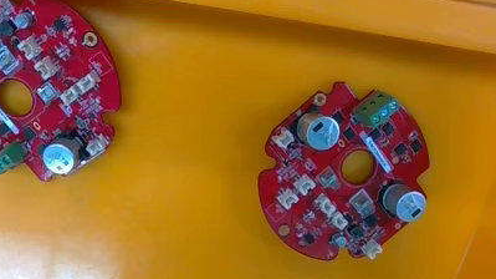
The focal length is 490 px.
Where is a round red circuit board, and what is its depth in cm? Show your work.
Location: (307, 199)
Opposite edges: (280, 237), (406, 111)
Size in pixels = sqrt((406 - 280)^2 + (237 - 111)^2) = 178 px
True size ≈ 9.0 cm
Distance from the camera = focal length * true size / size in pixels = 490 * 9.0 / 178 = 24.8 cm
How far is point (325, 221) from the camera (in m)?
0.254
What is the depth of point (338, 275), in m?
0.284
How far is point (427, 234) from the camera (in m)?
0.275
